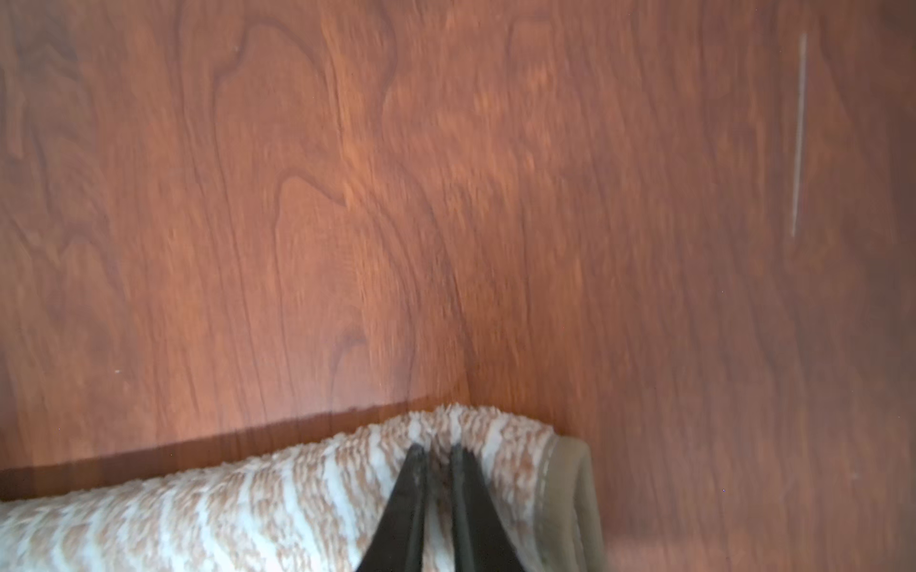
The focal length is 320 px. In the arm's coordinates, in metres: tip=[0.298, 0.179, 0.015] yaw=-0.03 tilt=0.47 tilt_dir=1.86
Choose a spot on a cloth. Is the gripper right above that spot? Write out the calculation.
Cloth: at (248, 505)
Spot straight below the gripper: (451, 455)
Gap right in the image ≈ -0.064 m
Gap up in the image ≈ -0.016 m
Image right, in the arm's axes = (cos(yaw), sin(yaw)) = (cos(-0.03), sin(-0.03)) = (1.000, -0.030)
Image up, in the arm's axes = (-sin(yaw), cos(yaw)) = (0.030, 1.000)
Move = gap right · image right + gap up · image up = -0.064 · (1.000, -0.030) + (-0.016) · (0.030, 1.000) = (-0.064, -0.014) m
New position = tip + move = (0.298, 0.179) + (-0.064, -0.014) = (0.234, 0.165) m
Length of the move = √((-0.064)² + (-0.014)²) = 0.066 m
Lined up (within 0.02 m)? 0.066 ≥ 0.02, so no
